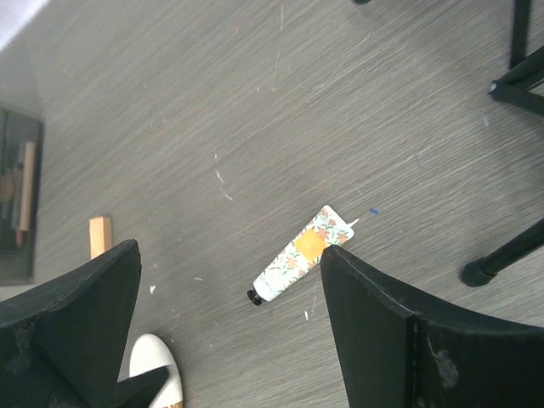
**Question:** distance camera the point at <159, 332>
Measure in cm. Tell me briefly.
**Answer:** About 40.4cm.

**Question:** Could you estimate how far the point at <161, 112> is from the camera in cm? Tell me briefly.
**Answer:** About 44.6cm from the camera.

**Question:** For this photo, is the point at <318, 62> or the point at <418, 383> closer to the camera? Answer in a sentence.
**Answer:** That's the point at <418, 383>.

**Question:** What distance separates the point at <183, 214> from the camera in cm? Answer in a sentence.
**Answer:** That's 41.4cm.

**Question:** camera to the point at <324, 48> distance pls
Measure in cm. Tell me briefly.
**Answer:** Estimated at 38.0cm.

